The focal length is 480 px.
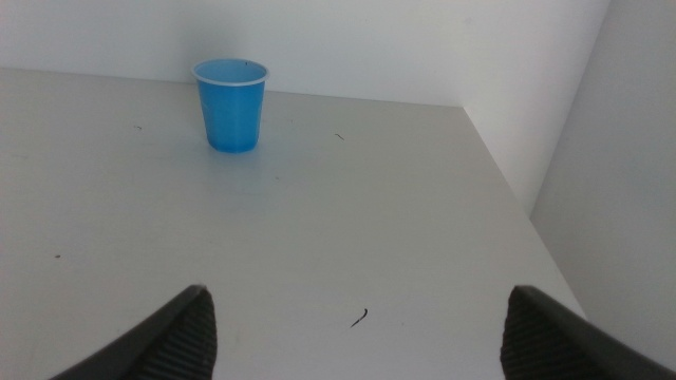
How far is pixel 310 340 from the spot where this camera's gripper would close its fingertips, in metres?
0.185

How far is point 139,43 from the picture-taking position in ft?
1.946

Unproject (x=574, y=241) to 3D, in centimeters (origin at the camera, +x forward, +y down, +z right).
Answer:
(63.8, 7.0, 31.3)

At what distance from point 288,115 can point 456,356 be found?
361 mm

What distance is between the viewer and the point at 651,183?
0.507 meters

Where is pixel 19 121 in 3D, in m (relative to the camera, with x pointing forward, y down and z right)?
(0.482, -0.067, -0.320)

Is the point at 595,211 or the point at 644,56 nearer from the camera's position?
the point at 644,56

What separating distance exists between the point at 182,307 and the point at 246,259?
0.253 m

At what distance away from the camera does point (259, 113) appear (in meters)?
0.484

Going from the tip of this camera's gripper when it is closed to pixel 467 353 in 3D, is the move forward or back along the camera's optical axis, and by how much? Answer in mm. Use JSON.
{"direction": "forward", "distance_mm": 176}

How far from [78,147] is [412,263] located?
1.068ft

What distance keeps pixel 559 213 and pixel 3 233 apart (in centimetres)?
64.4

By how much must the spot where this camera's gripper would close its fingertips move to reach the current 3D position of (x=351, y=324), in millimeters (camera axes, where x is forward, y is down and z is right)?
(187, 55, 2)

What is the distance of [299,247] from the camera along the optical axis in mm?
366

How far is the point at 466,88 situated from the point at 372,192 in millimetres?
282

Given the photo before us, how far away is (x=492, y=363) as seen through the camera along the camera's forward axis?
28.9cm

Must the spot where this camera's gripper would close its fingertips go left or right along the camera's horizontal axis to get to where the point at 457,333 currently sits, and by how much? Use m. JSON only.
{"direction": "right", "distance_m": 0.070}

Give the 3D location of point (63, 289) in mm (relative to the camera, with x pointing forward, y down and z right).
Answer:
(304, 64, -174)

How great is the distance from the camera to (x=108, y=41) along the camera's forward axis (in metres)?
0.590

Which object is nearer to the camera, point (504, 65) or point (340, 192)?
point (340, 192)

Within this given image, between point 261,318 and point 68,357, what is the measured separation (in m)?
0.108

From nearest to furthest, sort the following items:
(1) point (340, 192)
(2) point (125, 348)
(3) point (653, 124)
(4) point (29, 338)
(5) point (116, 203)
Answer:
1. (2) point (125, 348)
2. (4) point (29, 338)
3. (5) point (116, 203)
4. (1) point (340, 192)
5. (3) point (653, 124)

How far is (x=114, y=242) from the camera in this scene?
34.7 centimetres

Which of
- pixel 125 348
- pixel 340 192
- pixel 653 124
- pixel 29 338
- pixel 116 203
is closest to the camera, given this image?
pixel 125 348

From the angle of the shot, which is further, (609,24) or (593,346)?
(609,24)

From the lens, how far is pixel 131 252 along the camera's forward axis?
0.340 meters

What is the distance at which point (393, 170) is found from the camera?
484 mm
